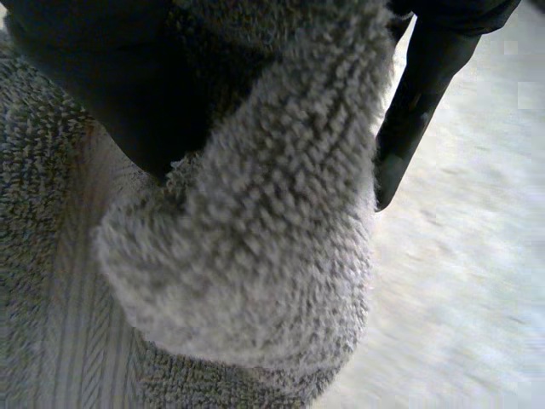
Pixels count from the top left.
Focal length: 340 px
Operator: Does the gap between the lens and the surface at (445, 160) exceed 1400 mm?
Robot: no
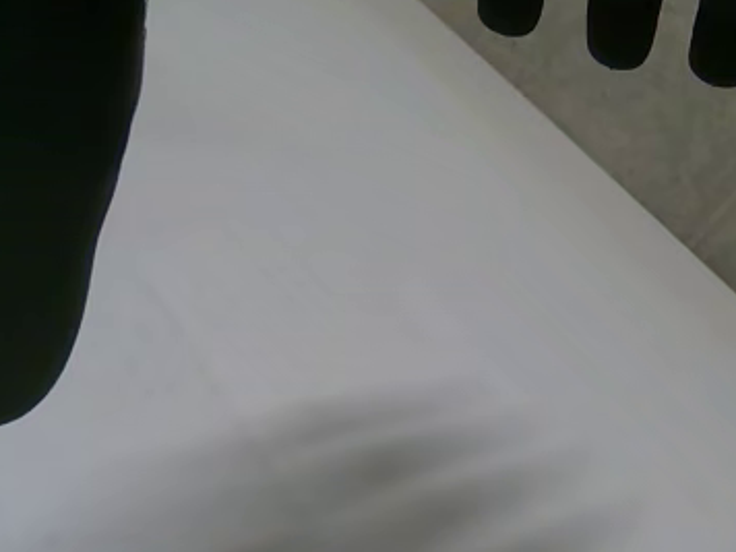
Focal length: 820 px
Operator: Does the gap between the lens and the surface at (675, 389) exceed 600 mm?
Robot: no
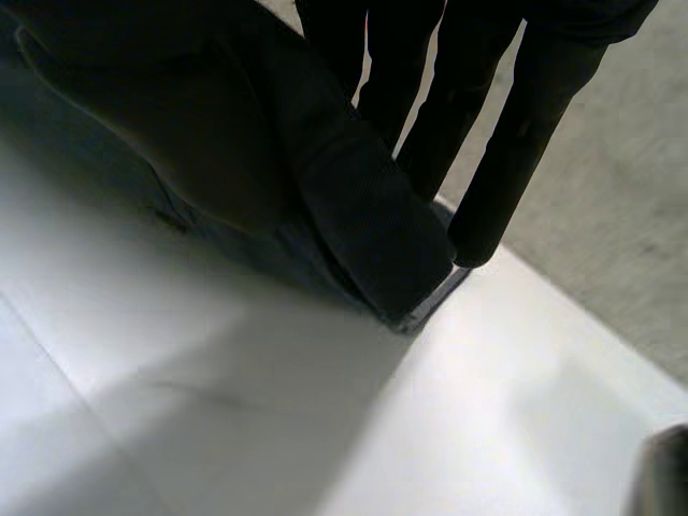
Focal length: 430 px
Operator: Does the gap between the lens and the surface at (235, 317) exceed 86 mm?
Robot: yes
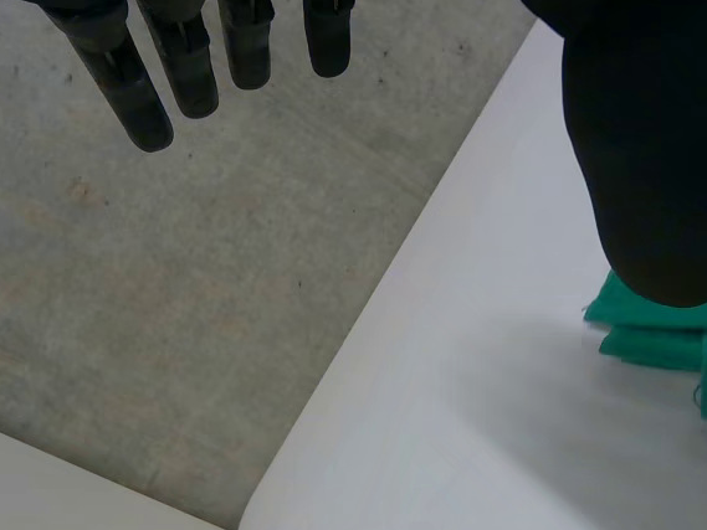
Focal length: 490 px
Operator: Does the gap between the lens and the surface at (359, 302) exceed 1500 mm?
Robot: no
